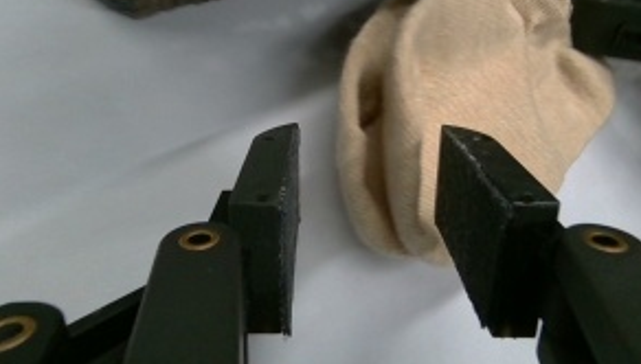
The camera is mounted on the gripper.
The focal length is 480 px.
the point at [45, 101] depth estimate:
104 mm
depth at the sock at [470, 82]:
137 mm
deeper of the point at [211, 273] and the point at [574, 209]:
the point at [574, 209]
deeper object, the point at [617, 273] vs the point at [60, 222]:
the point at [60, 222]
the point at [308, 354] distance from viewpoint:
106 mm
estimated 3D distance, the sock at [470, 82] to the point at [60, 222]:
111 mm
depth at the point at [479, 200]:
79 mm
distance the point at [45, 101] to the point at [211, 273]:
68 mm
